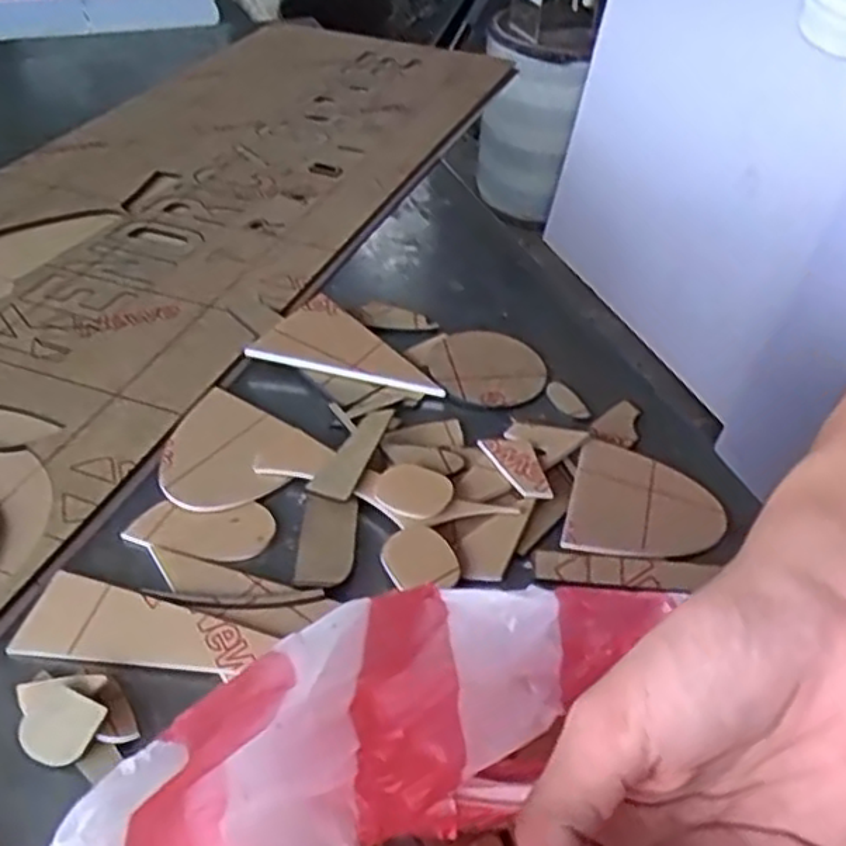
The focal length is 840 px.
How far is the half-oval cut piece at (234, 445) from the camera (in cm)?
43.8
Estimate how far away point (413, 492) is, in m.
0.41
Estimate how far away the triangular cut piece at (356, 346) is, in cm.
51.8
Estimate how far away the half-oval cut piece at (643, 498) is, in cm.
42.0
